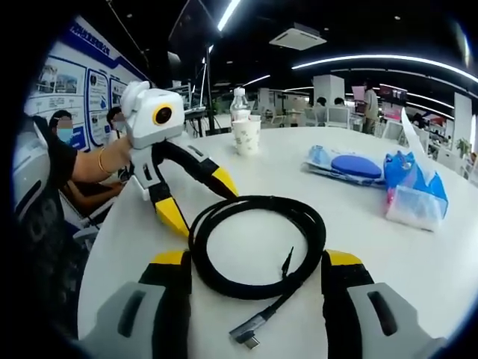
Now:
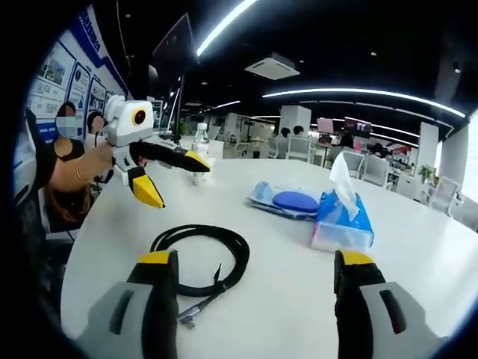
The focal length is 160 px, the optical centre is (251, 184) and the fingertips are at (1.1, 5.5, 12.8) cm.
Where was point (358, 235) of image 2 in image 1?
[432, 203]
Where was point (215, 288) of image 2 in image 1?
[285, 284]
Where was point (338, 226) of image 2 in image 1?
[416, 192]
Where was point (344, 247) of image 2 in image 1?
[418, 218]
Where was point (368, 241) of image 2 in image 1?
[441, 210]
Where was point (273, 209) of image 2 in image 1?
[335, 174]
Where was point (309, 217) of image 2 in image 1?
[375, 183]
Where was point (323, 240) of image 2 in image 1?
[399, 208]
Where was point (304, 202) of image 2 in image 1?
[365, 166]
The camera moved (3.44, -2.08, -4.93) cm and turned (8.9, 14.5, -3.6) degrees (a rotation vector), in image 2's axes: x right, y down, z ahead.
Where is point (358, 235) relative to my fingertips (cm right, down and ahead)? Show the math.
Same point in image 1: (432, 203)
Lens distortion: too large to triangulate
Depth by eye: about 19.1 cm
Right of the camera: about 16.1 cm
Down from the camera: about 7.6 cm
From the fingertips = (right, down, depth) - fingertips = (16.1, 7.6, 19.1) - (1.1, 5.5, 12.8) = (15.0, 2.1, 6.3) cm
Between the fingers? no
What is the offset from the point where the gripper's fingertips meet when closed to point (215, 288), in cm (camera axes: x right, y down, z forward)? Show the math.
Same point in image 1: (285, 284)
Lens distortion: too large to triangulate
Depth by eye: about 13.5 cm
Right of the camera: about -3.6 cm
Down from the camera: about 10.6 cm
From the fingertips = (right, down, depth) - fingertips = (-3.6, 10.6, 13.5) - (1.1, 5.5, 12.8) = (-4.7, 5.1, 0.7) cm
Between the fingers? no
